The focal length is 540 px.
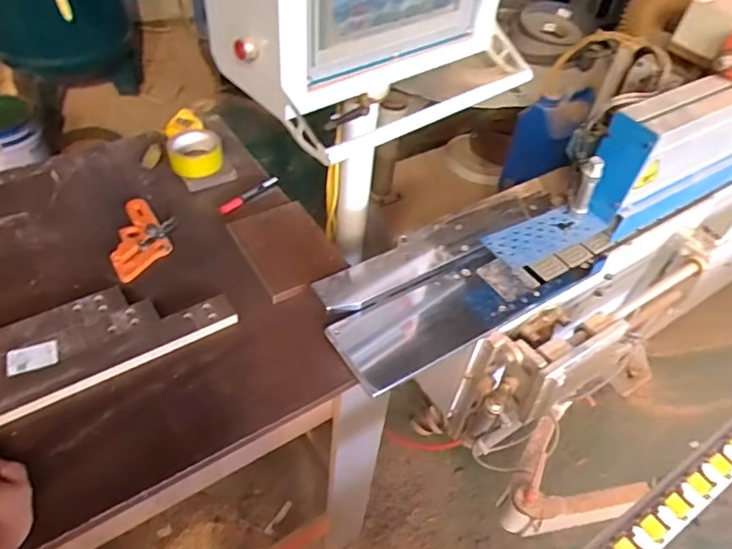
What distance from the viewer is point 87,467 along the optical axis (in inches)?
27.06

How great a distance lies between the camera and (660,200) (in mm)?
983

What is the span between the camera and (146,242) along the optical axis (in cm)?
92.2

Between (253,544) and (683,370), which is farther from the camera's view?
(683,370)

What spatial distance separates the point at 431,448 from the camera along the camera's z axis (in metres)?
1.640

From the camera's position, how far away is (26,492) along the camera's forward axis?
62.6 centimetres

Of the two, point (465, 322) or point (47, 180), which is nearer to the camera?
point (47, 180)

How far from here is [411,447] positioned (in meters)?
1.676

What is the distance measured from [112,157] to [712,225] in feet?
4.979

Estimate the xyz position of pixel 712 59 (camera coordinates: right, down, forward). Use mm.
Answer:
(600, -371, 937)

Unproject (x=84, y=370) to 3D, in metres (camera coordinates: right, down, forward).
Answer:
(-0.387, 0.132, 0.744)

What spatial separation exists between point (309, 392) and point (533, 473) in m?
0.533

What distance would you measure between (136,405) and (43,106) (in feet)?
7.533

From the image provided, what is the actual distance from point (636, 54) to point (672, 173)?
9.97 inches

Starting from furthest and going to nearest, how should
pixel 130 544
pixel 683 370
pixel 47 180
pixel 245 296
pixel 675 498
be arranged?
pixel 683 370 > pixel 130 544 > pixel 47 180 > pixel 245 296 > pixel 675 498

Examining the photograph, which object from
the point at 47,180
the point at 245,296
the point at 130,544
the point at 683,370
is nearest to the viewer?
the point at 245,296

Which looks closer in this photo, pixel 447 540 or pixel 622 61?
pixel 622 61

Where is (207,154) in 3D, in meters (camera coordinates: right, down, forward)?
(-0.312, -0.236, 1.068)

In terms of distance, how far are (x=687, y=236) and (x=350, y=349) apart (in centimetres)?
76.0

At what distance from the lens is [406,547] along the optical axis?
57.31 inches

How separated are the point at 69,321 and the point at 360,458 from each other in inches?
21.89

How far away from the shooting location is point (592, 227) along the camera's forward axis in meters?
0.929

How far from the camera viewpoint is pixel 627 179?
2.844 ft
